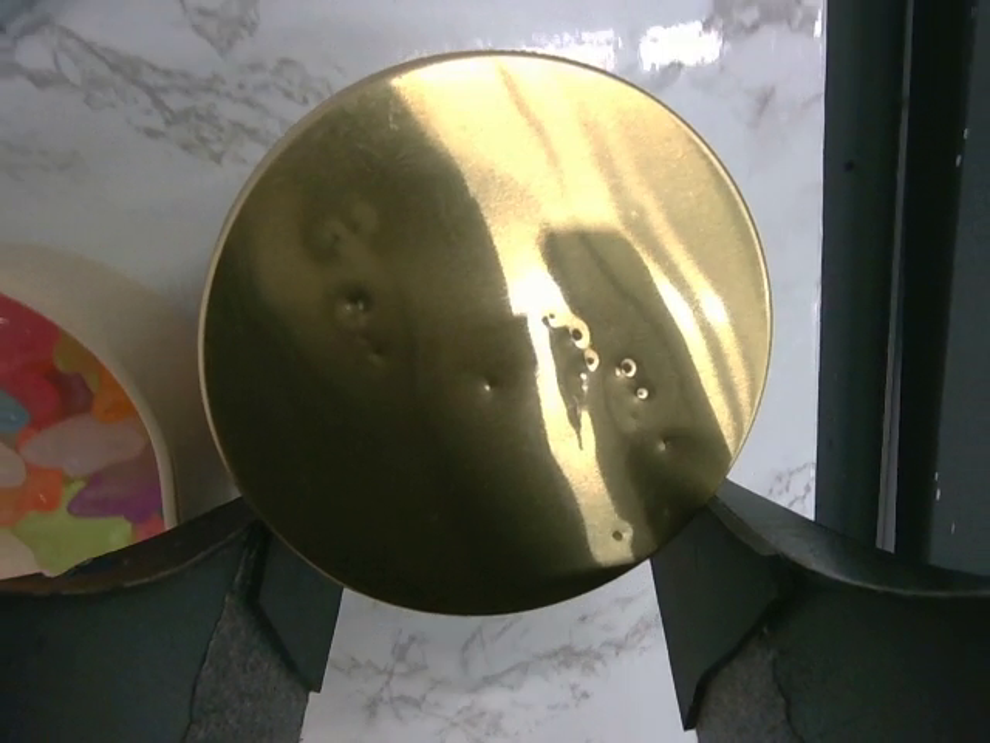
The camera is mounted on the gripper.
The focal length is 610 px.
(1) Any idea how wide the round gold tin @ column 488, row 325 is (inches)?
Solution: 3.2 inches
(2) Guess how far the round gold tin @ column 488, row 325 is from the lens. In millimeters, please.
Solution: 84 millimeters
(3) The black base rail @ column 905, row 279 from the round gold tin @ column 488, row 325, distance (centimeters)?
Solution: 15.3 centimeters
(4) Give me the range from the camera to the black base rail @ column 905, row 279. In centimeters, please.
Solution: 17.6 centimeters
